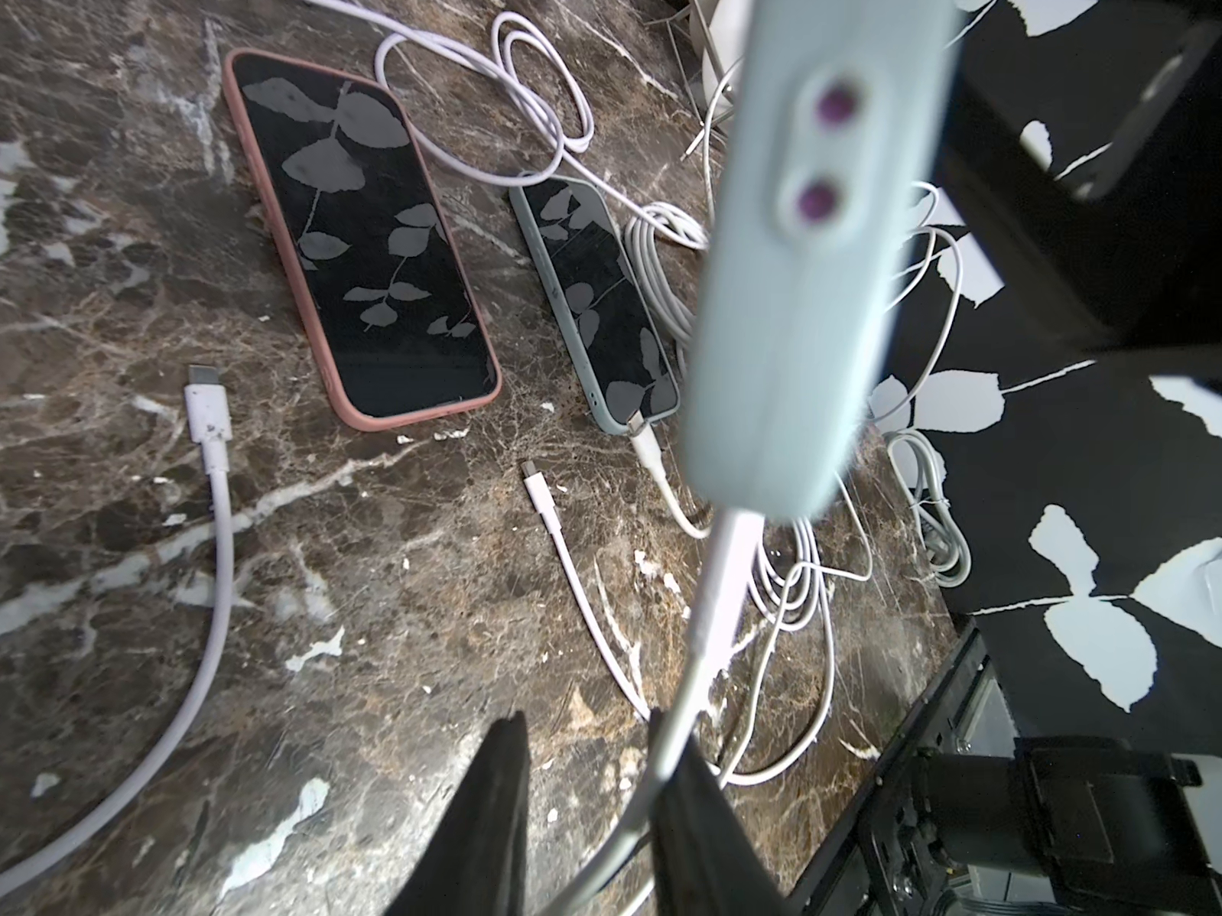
So which is further, the grey-cased phone @ x=597, y=301 or the pink-cased phone @ x=365, y=245?

My answer is the grey-cased phone.

Give me the longest visible dimension of the grey-cased phone @ x=597, y=301. [cm]

14.6 centimetres, roughly.

What's the real length of the pink-cased phone @ x=365, y=245, longest dimension (cm)?

I'd put the pink-cased phone @ x=365, y=245 at 15.9 centimetres.

